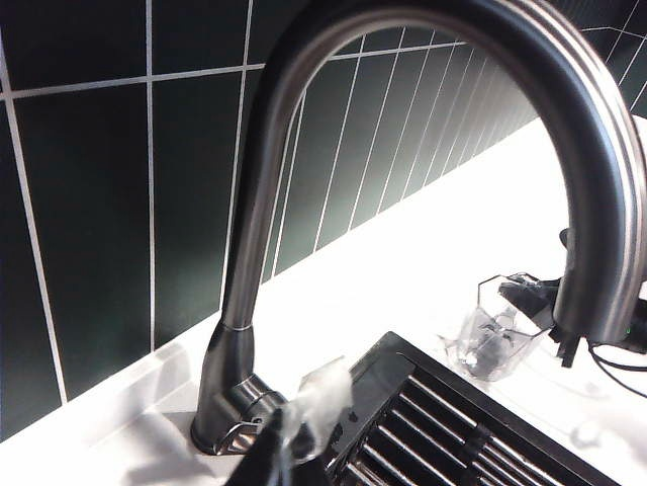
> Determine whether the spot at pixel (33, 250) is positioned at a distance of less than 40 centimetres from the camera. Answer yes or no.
Yes.
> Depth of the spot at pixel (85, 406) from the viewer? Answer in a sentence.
The camera is separated from the spot at pixel (85, 406) by 35.5 centimetres.
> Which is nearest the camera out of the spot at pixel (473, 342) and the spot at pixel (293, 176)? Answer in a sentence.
Looking at the spot at pixel (473, 342) and the spot at pixel (293, 176), what sits nearer the lens is the spot at pixel (293, 176).
